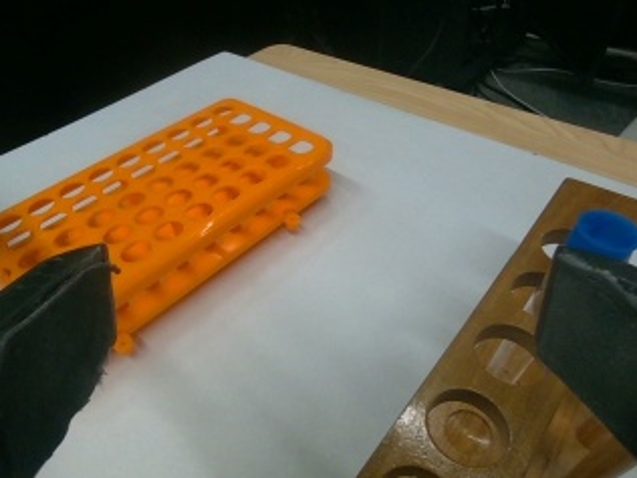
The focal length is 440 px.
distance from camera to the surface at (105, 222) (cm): 26.9
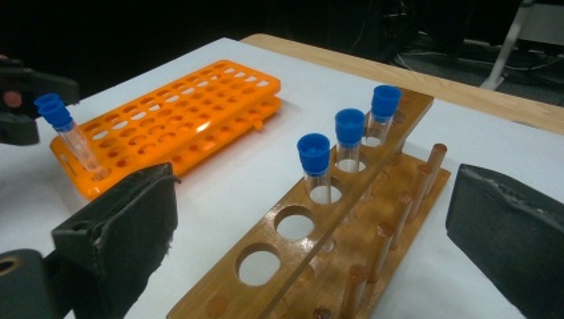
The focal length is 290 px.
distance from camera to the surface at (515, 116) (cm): 37.1
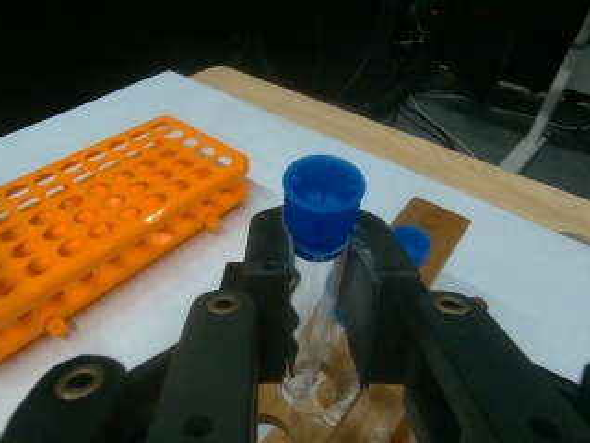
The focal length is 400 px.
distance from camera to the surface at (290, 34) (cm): 148.9
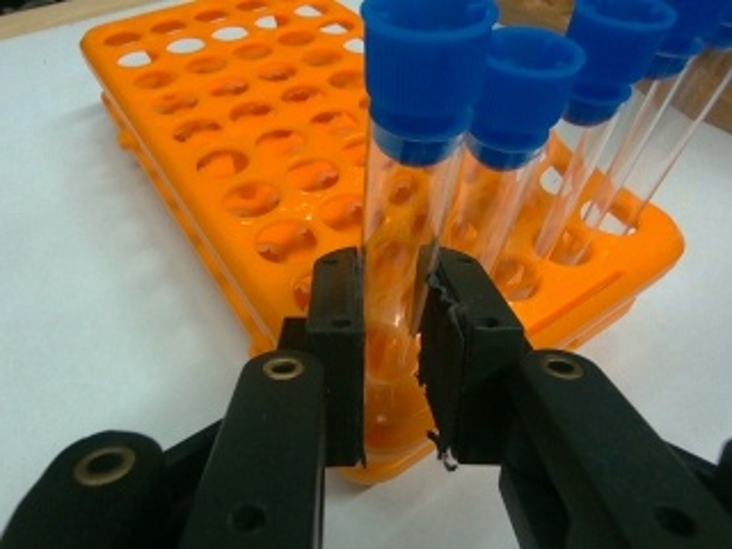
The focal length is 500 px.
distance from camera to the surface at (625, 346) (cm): 18.5
